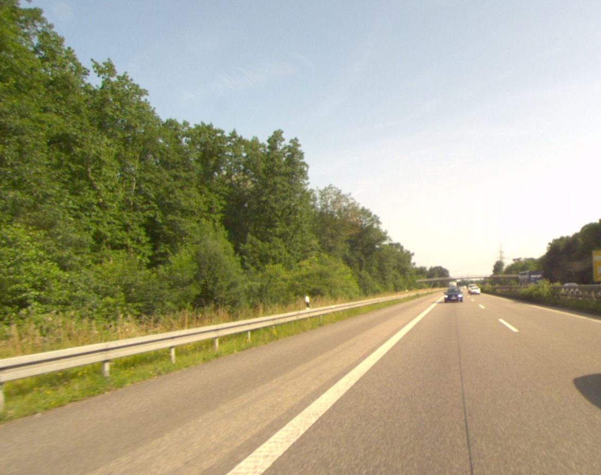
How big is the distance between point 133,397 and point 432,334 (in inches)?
384

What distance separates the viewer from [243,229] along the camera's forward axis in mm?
83271

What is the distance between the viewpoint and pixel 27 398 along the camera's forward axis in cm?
918

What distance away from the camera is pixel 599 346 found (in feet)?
33.5

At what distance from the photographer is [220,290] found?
118 ft

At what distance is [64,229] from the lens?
2706 centimetres

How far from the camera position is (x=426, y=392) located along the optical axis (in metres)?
7.10

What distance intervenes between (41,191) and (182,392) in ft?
61.0

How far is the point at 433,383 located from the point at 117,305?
23.1m

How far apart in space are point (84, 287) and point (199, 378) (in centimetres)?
1637

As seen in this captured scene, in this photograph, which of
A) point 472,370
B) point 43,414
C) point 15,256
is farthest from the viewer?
point 15,256

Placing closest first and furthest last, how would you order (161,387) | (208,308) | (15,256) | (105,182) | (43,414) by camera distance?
(43,414)
(161,387)
(15,256)
(208,308)
(105,182)

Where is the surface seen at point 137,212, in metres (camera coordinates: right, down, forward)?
(-17.89, -2.48, 67.19)

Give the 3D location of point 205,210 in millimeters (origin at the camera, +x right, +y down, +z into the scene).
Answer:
(-12557, -3559, 80688)

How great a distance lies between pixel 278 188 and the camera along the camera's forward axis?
76.9m

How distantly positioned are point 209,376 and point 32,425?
3.48 m

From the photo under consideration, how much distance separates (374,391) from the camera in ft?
25.0

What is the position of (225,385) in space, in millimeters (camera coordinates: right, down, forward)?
(-1245, 2734, 9431)

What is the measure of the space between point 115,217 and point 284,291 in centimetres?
2798

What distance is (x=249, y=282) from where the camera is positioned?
46.4 meters

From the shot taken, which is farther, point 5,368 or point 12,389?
point 5,368

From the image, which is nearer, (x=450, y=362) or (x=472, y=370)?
(x=472, y=370)
